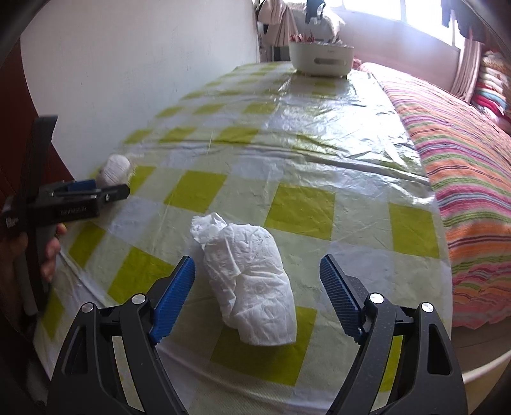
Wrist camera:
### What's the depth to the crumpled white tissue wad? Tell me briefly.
About 0.104 m.

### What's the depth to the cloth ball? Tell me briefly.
About 0.195 m.

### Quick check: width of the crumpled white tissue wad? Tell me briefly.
Maybe 0.044 m.

